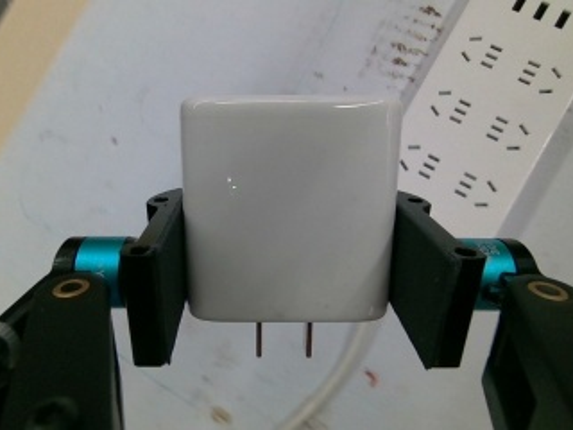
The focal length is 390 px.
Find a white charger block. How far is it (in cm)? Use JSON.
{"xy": [292, 156], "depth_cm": 8.8}
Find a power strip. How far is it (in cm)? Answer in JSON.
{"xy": [521, 49], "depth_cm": 25.1}
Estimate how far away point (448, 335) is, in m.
0.07
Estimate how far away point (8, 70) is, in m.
0.35
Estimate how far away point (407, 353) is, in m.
0.27
